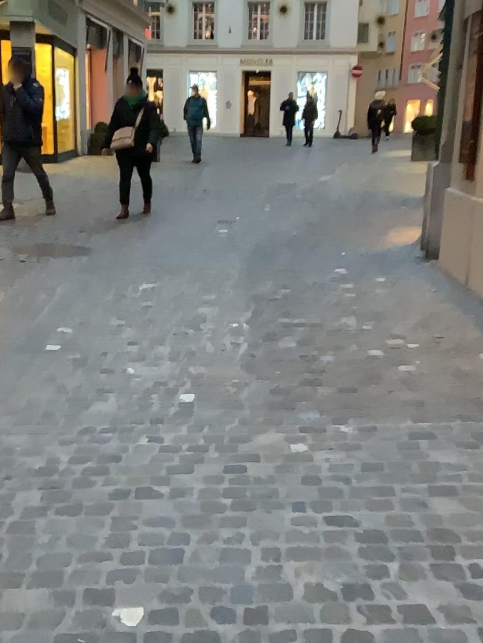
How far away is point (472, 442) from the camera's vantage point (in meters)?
3.37

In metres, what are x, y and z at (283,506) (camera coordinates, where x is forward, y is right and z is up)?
(2.86, 0.13, -0.59)

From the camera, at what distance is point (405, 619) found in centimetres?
224

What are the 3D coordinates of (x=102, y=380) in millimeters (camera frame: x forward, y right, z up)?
(4108, -640, -272)

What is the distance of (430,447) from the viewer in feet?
10.9

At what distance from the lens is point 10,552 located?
8.44 feet

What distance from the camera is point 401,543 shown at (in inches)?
103

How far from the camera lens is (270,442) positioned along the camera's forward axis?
11.1ft

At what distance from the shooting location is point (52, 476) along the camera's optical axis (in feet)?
10.1

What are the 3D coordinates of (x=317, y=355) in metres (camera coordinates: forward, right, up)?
(4.51, 0.38, -0.17)

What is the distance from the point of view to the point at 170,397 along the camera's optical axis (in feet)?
12.8

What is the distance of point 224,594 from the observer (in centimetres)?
235
